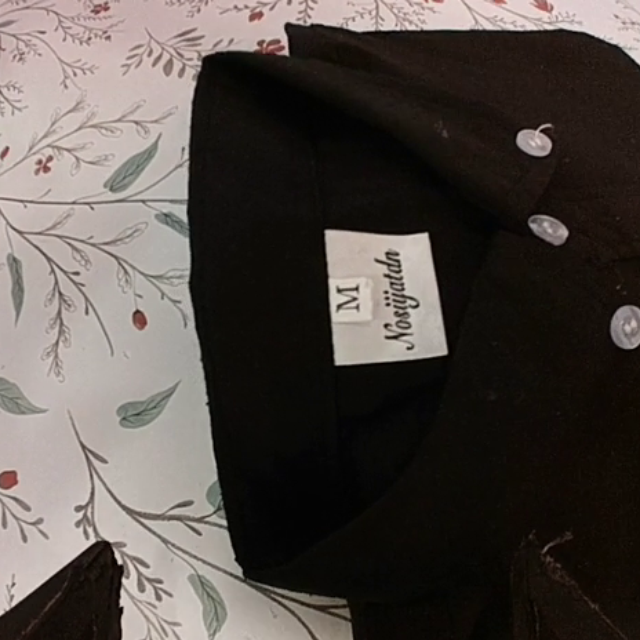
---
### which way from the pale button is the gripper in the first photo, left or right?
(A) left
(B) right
A

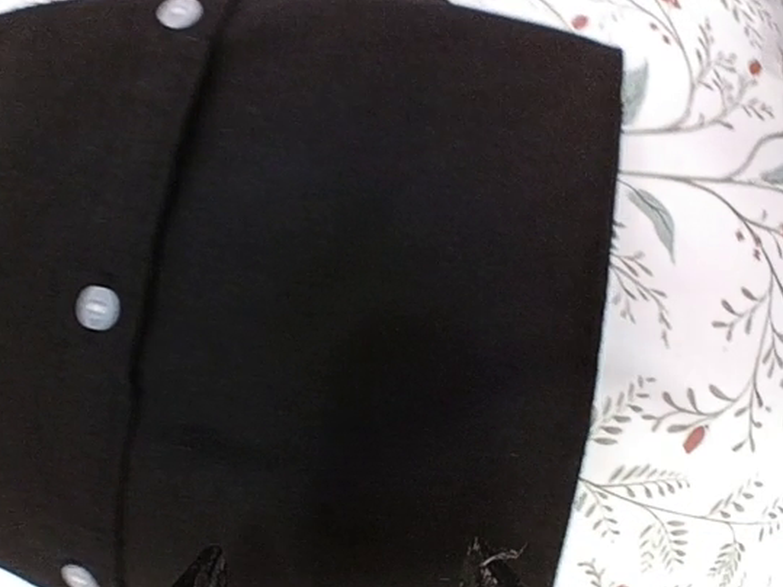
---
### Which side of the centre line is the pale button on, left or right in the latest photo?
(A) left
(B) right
A

